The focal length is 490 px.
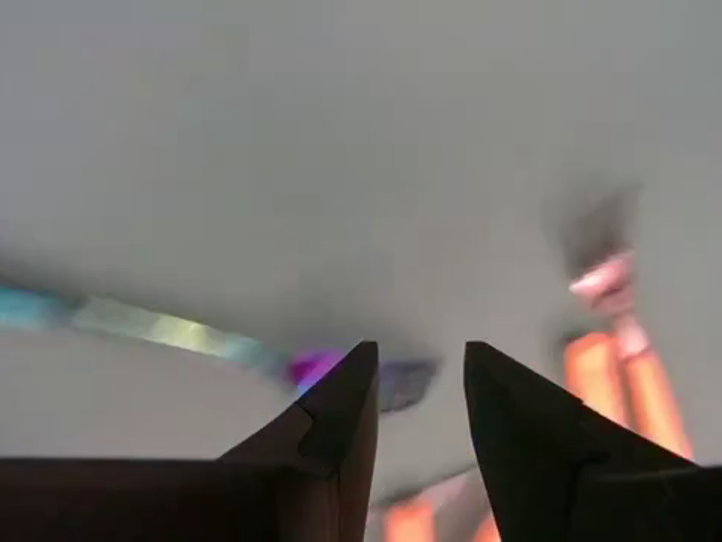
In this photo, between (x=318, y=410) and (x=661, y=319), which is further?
(x=661, y=319)

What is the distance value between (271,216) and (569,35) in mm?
117

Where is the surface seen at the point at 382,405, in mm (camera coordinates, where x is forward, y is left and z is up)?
(201, -9, -56)

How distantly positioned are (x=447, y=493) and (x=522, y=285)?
0.356 ft

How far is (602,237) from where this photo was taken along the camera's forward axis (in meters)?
0.198

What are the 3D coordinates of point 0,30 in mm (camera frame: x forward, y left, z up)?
(123, 90, 60)

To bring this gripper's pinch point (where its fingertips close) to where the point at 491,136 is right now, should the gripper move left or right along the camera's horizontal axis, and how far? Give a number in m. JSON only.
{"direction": "right", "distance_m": 0.032}

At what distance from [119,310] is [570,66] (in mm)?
172

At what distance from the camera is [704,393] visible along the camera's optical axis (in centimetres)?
26.1

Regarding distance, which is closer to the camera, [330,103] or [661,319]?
[330,103]

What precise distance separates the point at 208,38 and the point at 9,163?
2.53 inches

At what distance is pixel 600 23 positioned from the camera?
0.534ft

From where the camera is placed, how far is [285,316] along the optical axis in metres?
0.175

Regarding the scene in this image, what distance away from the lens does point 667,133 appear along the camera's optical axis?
0.614 feet

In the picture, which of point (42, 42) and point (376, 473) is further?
point (376, 473)

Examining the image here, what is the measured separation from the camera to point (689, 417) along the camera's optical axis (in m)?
0.266

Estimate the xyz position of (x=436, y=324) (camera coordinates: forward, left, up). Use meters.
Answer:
(0.193, -0.030, -0.021)

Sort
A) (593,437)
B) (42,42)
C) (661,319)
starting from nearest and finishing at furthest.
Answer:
(593,437) → (42,42) → (661,319)

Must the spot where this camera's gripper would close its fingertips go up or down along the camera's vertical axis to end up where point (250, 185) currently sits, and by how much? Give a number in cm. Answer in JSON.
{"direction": "up", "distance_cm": 4.7}

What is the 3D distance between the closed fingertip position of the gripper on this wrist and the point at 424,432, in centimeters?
11.8

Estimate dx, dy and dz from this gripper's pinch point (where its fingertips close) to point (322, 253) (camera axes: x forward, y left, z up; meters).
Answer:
(0.060, 0.026, 0.026)

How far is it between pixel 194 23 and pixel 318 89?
3.8cm

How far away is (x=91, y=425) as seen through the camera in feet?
0.562

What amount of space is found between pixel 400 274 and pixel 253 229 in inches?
2.20

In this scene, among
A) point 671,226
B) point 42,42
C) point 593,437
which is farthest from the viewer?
point 671,226

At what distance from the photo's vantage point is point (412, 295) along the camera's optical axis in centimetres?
18.5

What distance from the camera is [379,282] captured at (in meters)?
0.179
